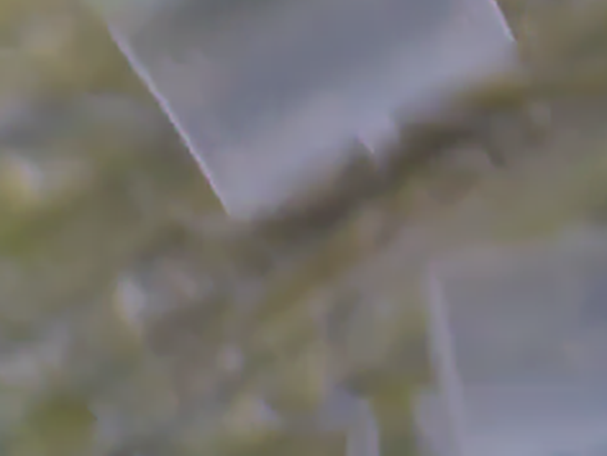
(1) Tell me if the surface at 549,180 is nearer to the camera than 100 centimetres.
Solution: yes
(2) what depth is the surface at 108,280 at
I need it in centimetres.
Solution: 55.2 centimetres
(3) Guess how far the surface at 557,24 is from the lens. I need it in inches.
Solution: 21.7 inches
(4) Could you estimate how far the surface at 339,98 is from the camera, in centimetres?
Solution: 54.5 centimetres
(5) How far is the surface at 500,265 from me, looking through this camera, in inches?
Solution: 22.7 inches
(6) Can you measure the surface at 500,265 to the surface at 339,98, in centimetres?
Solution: 11.9 centimetres
